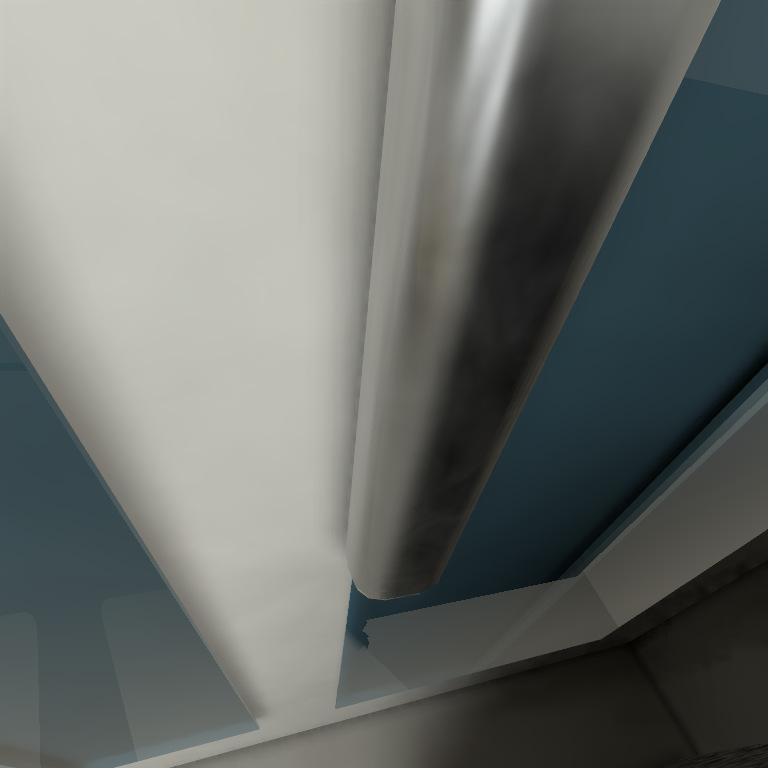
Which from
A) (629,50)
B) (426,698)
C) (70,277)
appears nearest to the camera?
(629,50)

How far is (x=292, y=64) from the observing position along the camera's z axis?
15.7 centimetres

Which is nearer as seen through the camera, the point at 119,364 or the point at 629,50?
the point at 629,50

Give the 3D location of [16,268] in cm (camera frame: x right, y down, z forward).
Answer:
(-19.7, -6.2, 18.3)

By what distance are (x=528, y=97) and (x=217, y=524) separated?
16.30 inches

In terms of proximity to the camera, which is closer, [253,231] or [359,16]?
[359,16]

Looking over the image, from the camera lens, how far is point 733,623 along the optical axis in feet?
3.84

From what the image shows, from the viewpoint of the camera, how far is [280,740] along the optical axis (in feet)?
3.94

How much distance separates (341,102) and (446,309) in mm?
115

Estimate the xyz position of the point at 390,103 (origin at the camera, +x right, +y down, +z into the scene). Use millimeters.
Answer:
(3, -124, 151)

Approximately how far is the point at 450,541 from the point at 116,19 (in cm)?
39.2

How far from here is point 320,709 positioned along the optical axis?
1054 mm

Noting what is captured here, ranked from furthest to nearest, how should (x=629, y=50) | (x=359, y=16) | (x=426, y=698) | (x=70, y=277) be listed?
(x=426, y=698) → (x=70, y=277) → (x=359, y=16) → (x=629, y=50)

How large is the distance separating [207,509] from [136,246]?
10.11 inches

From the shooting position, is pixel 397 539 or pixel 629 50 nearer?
pixel 629 50

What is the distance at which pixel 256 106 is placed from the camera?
0.16 metres

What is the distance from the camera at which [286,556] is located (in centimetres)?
43.3

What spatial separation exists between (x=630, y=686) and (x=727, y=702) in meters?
0.33

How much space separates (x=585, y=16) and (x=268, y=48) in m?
0.13

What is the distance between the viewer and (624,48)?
114mm

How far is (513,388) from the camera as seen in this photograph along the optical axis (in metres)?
0.21

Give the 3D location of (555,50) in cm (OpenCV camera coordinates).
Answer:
(5.5, -10.8, 11.0)

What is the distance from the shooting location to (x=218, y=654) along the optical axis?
0.59 m
